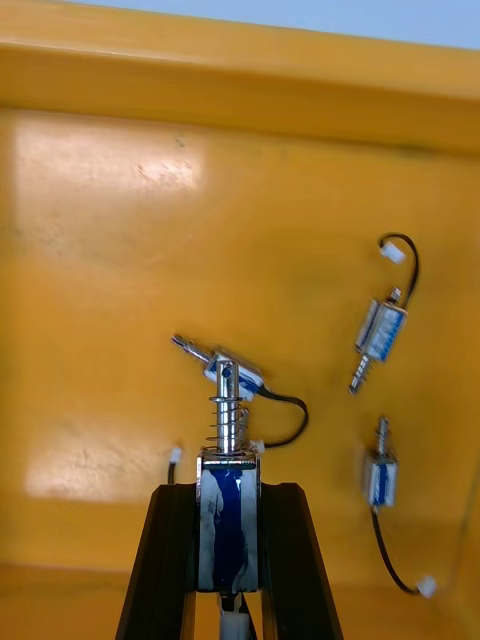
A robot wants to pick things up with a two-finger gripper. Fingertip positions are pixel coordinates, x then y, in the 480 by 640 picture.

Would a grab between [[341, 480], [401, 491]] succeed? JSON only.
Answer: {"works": true}

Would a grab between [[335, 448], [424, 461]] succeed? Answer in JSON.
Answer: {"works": true}

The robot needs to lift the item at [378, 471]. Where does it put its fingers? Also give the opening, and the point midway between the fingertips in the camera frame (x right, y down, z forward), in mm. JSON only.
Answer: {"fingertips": [[347, 450], [411, 461]], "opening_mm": 40, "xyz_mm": [88, 86, 230]}

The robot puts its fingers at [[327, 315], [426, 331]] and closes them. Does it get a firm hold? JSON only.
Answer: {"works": true}

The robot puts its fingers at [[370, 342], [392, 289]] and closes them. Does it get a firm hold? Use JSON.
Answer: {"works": false, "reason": "finger_hits_object"}

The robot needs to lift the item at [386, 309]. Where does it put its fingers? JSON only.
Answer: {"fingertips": [[339, 338], [396, 354]]}

